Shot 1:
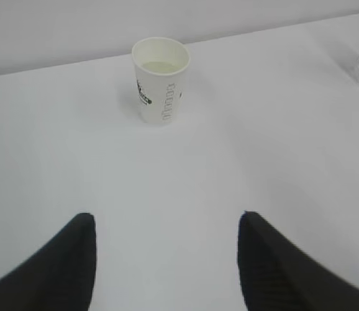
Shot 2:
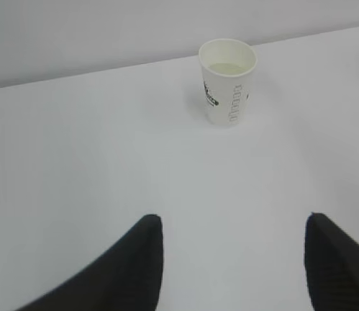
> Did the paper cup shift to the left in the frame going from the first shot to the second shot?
no
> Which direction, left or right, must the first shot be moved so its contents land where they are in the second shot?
right
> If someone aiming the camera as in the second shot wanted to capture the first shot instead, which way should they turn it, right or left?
right
